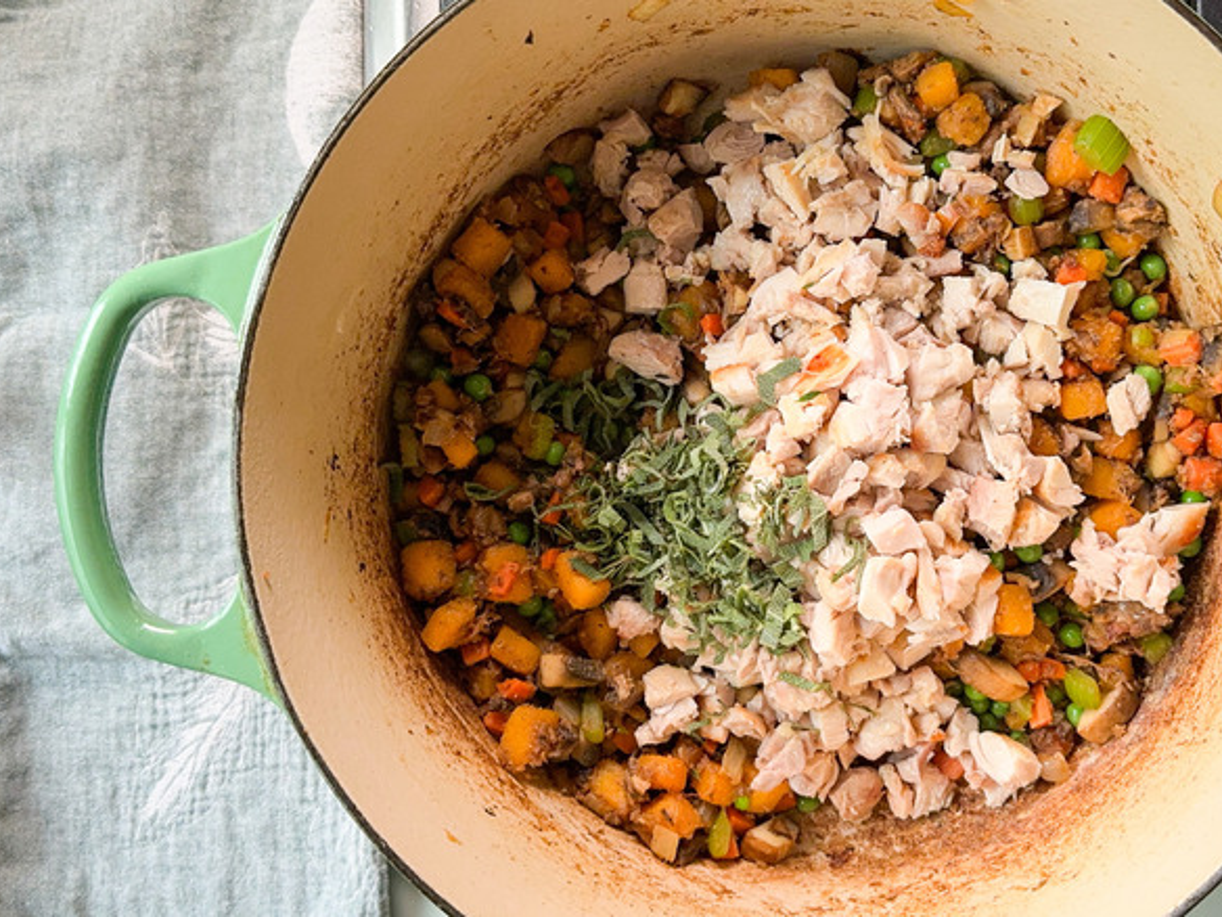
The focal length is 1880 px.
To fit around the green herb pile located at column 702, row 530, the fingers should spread 7.4cm.
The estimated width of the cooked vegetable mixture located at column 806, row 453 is 22.3cm.
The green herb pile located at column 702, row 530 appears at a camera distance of 53.5cm.
